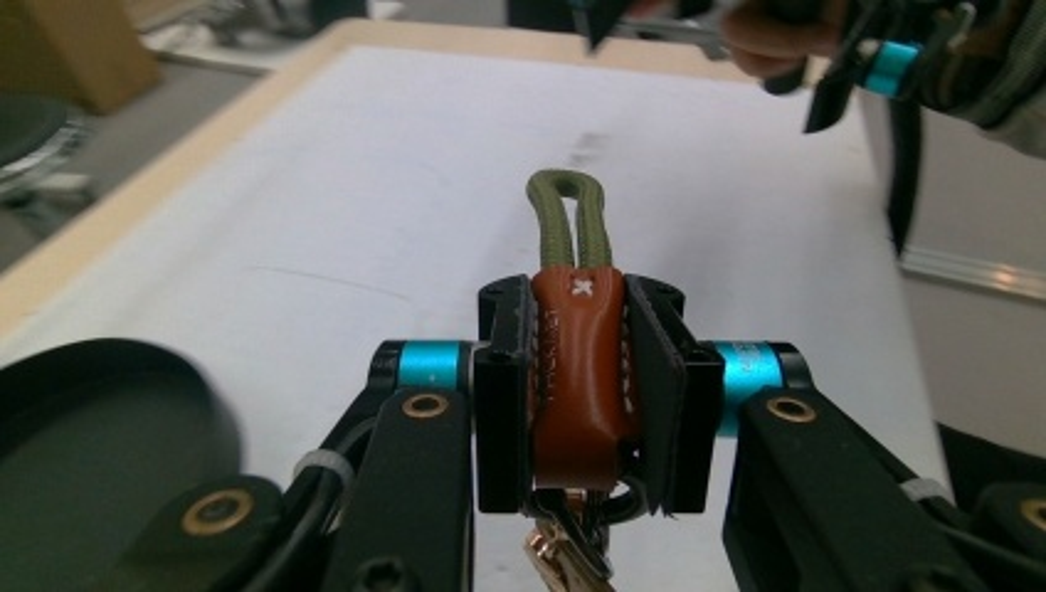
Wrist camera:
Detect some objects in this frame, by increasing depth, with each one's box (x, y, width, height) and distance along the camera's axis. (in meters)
- black round pan: [0, 338, 239, 254], 0.266 m
- black stool: [0, 91, 94, 146], 0.852 m
- cardboard box: [0, 0, 160, 113], 1.772 m

